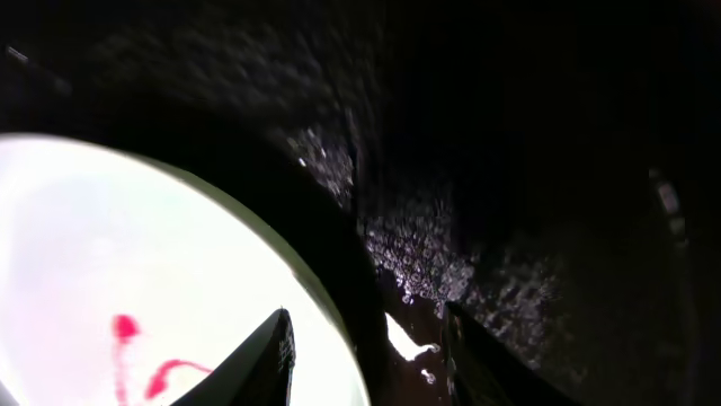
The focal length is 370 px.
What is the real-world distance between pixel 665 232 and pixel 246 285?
0.126 metres

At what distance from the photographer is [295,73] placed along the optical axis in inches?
4.02

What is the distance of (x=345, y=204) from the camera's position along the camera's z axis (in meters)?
0.113

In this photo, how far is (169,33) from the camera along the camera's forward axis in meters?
0.105

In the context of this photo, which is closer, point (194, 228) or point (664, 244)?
point (664, 244)

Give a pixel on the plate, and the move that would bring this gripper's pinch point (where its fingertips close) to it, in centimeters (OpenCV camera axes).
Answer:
(135, 248), offset (-7.9, -1.8, 3.5)

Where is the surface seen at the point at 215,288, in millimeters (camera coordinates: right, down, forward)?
(-50, 31, 129)

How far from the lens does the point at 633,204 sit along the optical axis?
0.098 metres

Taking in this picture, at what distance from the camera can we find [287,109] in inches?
4.19

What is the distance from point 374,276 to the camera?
11.9 centimetres

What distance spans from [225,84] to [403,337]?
0.326 feet

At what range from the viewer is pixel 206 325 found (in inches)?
5.32

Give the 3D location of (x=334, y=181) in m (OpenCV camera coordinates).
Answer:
(-0.007, -0.006, 0.111)

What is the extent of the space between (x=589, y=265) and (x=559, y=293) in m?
0.012

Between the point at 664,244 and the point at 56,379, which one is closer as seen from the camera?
the point at 664,244

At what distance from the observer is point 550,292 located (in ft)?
0.362

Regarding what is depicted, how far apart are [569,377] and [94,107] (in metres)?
0.177

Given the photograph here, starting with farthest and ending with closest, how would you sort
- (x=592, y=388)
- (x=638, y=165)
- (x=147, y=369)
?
(x=147, y=369) → (x=592, y=388) → (x=638, y=165)
